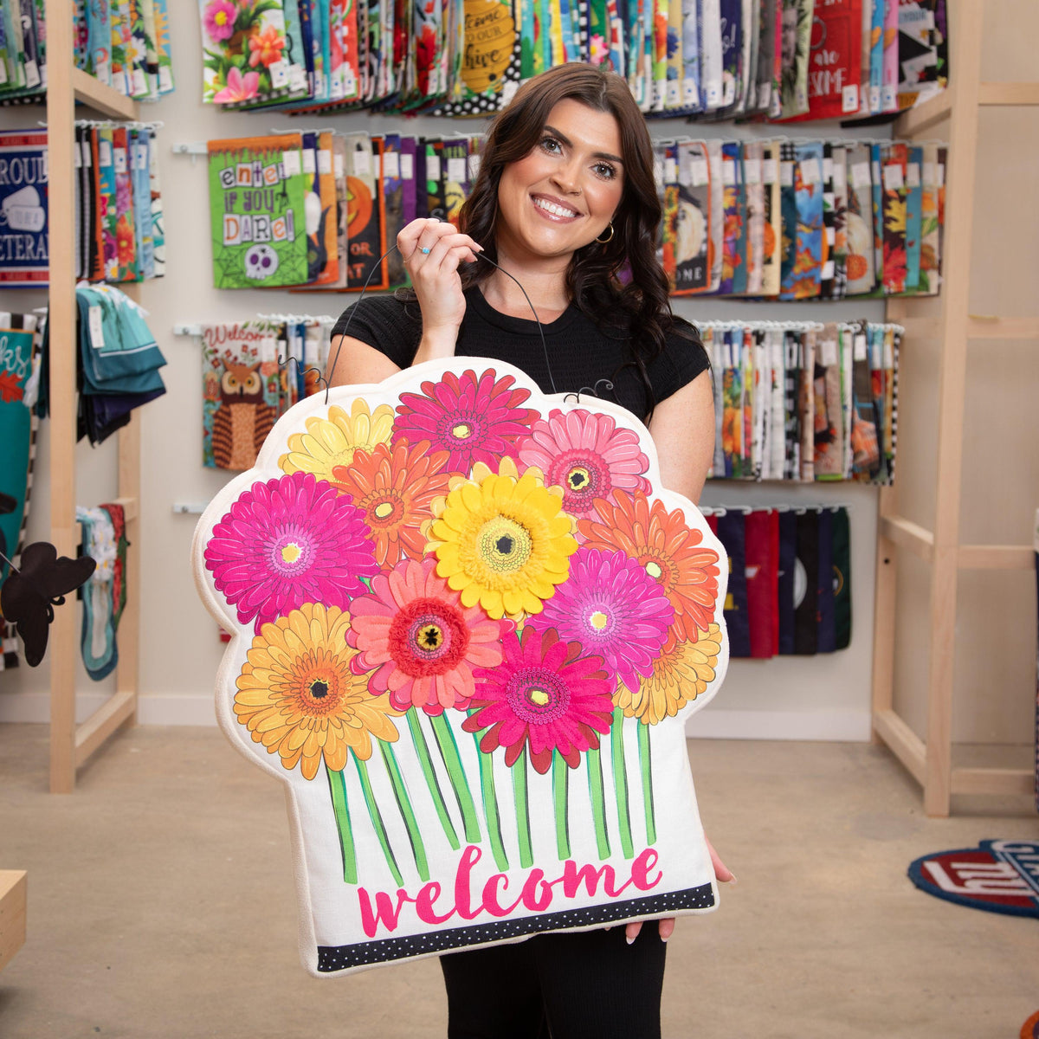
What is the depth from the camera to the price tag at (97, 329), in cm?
311.7
